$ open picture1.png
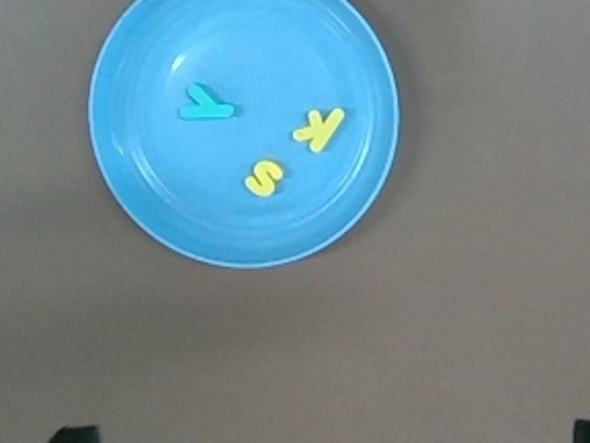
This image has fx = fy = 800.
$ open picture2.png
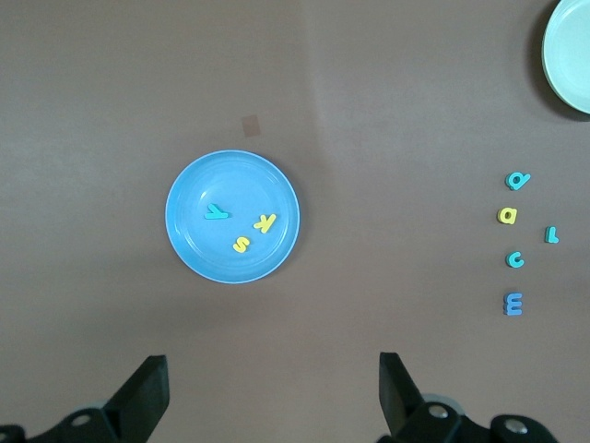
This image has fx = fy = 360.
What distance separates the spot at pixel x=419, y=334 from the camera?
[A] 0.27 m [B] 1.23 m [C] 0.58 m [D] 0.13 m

C

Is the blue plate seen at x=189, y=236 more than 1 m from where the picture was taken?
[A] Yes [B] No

B

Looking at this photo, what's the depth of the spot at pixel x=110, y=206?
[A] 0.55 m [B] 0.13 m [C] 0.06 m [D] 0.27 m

A

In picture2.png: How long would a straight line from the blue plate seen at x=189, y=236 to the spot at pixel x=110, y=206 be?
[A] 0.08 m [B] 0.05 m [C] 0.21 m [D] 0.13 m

D

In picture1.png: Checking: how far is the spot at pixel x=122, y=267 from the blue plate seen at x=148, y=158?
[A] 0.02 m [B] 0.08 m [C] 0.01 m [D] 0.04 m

B

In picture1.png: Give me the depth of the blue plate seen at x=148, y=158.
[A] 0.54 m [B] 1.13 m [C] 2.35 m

A

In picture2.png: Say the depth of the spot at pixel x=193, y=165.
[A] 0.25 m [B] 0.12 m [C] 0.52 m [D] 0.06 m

C

